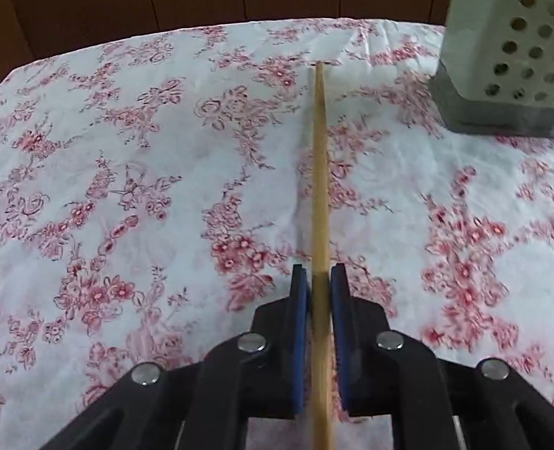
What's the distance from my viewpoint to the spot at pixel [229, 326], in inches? Depth: 4.9 in.
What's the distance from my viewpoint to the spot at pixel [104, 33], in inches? Depth: 47.2 in.
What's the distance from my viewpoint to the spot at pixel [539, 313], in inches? Depth: 4.4 in.
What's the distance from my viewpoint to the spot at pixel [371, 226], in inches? Depth: 5.6 in.
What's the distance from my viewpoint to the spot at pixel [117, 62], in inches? Depth: 9.8 in.
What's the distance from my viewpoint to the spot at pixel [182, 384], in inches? Depth: 3.0 in.
